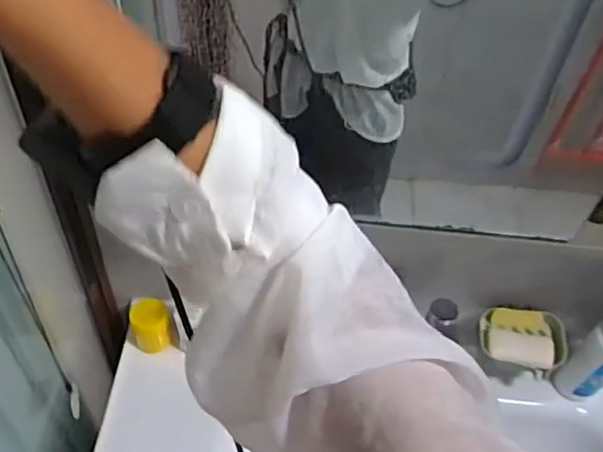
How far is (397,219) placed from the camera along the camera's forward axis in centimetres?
237.9

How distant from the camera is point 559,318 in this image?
97.5 centimetres

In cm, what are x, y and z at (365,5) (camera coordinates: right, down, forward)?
(9.2, -32.1, 93.8)

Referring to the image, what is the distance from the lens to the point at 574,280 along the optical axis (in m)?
0.889

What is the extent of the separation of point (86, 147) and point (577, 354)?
2.852 ft

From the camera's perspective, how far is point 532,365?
3.101ft

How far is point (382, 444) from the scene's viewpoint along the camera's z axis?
0.270 meters

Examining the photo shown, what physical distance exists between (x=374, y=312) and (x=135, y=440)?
26.39 inches

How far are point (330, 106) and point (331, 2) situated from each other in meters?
0.229

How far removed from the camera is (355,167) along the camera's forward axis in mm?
1253

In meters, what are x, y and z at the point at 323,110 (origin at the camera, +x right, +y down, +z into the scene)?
(0.037, -0.207, 1.135)

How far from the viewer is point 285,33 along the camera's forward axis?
1.158 m

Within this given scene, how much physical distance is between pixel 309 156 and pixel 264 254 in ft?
3.216

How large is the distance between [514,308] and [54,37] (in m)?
0.886

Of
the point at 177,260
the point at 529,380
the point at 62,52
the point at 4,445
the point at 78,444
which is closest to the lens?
the point at 62,52

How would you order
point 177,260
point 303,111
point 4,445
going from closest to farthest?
point 177,260 < point 4,445 < point 303,111

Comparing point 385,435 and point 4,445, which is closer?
point 385,435

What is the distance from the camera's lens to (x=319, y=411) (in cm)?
29.7

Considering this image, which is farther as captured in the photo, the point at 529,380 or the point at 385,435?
the point at 529,380

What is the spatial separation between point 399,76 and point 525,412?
0.621 metres

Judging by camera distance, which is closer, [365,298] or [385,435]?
[385,435]

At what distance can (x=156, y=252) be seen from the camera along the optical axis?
28.3cm

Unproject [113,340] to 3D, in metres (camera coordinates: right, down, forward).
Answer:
(-0.321, 0.196, 1.008)
